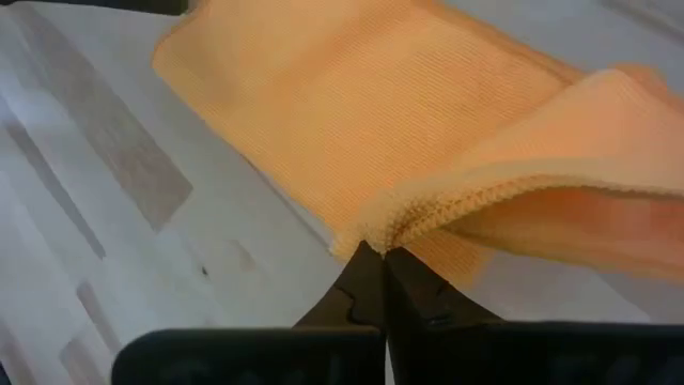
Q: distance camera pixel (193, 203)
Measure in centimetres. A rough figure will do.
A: Looks like 25 centimetres.
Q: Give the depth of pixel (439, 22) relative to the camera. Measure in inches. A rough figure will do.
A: About 8 inches.
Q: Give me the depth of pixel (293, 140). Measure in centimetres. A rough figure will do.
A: 22 centimetres, roughly.
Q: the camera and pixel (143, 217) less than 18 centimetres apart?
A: no
